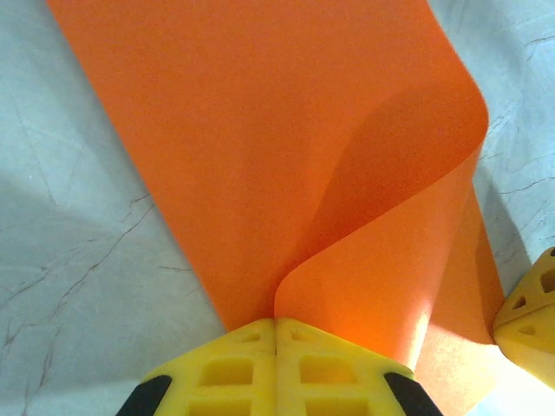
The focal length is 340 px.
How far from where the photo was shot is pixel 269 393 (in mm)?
58

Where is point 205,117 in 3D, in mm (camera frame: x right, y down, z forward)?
(-16, -22, 81)

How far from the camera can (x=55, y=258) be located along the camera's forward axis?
0.075 meters

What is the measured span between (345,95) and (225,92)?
0.033m

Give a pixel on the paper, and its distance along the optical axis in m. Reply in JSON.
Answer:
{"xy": [260, 130], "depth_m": 0.085}

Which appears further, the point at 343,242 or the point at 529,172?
the point at 529,172

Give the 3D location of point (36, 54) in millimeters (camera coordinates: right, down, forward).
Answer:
(-48, -32, 69)

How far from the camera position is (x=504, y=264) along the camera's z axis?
0.416 ft

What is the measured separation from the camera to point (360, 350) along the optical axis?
7.2 centimetres

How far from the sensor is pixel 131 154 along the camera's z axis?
77 millimetres

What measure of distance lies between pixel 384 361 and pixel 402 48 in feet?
0.274

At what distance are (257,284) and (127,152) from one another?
0.046 metres

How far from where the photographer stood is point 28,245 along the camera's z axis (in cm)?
7.2

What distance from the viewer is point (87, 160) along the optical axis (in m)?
0.075

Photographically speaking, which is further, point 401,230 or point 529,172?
point 529,172

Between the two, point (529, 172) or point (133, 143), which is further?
point (529, 172)

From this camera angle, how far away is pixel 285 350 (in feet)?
0.235

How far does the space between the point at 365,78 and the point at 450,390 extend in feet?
0.376
